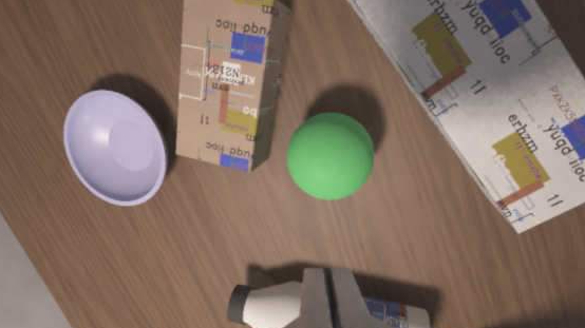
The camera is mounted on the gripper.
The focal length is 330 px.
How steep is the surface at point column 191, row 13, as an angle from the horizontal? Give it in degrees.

0°

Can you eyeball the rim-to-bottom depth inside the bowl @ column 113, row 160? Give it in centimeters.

2.1 centimeters

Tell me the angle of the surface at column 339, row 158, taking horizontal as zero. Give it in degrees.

22°

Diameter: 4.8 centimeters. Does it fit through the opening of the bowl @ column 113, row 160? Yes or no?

Yes

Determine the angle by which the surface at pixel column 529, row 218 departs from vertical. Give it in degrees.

90°

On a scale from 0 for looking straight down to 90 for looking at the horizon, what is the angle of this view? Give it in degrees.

20°

